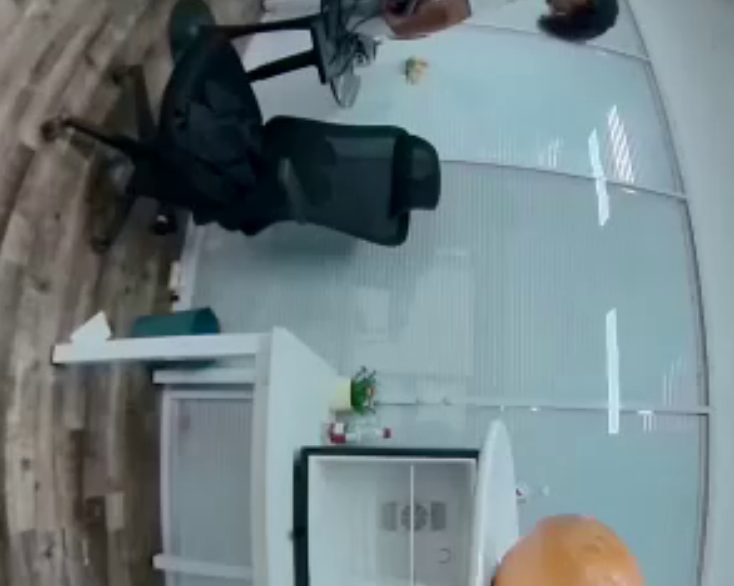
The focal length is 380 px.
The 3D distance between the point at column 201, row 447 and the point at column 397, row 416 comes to 0.78 m.
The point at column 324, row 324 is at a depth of 1.50 m.
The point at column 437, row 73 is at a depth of 1.89 m.
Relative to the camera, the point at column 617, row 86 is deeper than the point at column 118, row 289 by 0.49 m.
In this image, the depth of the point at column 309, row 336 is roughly 1.49 m.
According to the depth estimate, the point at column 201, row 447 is 1.39 m from the camera.
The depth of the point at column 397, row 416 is 1.34 m.
